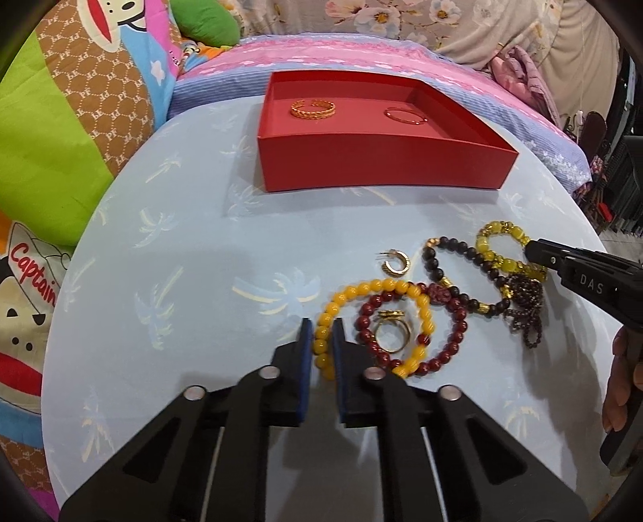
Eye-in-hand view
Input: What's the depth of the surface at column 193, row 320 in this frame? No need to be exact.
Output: 12 cm
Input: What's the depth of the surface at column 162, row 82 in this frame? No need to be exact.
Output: 28 cm
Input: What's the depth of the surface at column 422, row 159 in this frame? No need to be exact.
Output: 17 cm
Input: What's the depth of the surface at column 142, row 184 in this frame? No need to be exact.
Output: 20 cm
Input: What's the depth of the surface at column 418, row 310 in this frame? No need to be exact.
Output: 13 cm
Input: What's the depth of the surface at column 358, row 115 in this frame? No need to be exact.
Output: 28 cm
